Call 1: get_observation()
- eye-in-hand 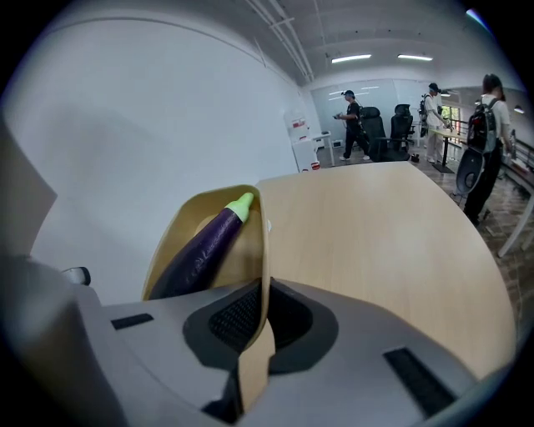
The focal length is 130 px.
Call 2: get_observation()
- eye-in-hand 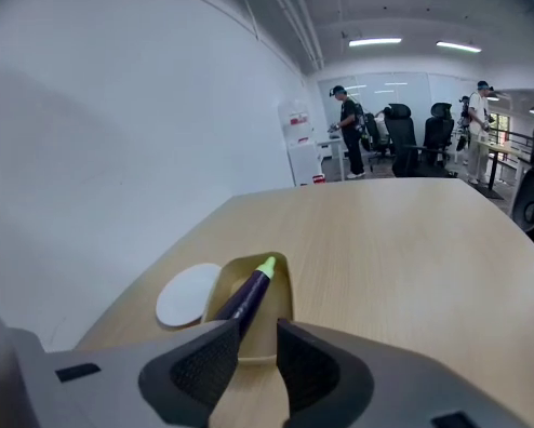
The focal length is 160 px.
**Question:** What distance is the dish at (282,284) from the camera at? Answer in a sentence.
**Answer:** It's 0.24 meters away.

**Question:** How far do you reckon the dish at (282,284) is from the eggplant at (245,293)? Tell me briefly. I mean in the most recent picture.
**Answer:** Just about 0.07 meters.

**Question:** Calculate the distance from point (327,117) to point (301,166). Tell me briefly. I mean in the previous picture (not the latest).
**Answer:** Around 3.54 meters, point to point.

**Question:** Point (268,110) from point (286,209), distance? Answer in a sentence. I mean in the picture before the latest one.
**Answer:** The distance is about 1.27 meters.

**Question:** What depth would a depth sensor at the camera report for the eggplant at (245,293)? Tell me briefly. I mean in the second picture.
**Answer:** Looks like 0.20 meters.

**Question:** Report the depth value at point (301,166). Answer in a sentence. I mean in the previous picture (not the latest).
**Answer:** I'd say 1.79 meters.

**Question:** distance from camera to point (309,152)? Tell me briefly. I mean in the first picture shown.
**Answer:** 1.65 meters, roughly.

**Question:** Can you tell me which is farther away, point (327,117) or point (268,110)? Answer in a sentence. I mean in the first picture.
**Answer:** Point (327,117) sits farther back.

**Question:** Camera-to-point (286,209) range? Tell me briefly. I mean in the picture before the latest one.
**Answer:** Approximately 0.49 meters.

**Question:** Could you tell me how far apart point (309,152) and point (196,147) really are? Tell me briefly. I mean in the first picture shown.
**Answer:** About 1.57 meters.

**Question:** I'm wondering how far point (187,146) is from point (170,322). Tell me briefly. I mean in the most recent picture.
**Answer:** Roughly 0.62 meters.

